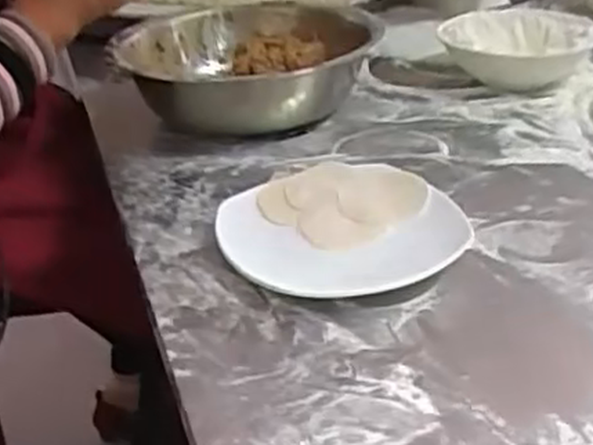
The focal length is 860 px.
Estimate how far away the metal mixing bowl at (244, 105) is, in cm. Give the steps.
Edge pixels: (107, 58), (384, 35)
Actual size ≈ 29.9 cm
Apparent size = √((384 − 107)² + (58 − 35)²) = 278 px
Distance = focal length × actual size ÷ apparent size = 860 × 29.9 ÷ 278 = 92.5 cm
